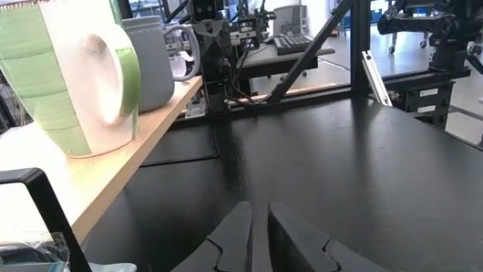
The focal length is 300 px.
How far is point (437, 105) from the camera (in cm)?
75.1
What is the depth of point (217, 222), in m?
0.360
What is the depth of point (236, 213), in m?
0.094
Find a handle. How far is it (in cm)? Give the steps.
Position in the image: (107, 38)
Opposite edges: (105, 26), (126, 118)
Size in the image = sqrt((126 - 105)^2 + (118 - 26)^2) = 94 px
Real size: about 5.5 cm
Distance = focal length * real size / size in the image = 300 * 5.5 / 94 = 17.6 cm
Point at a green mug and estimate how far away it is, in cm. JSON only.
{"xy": [61, 47], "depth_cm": 16.9}
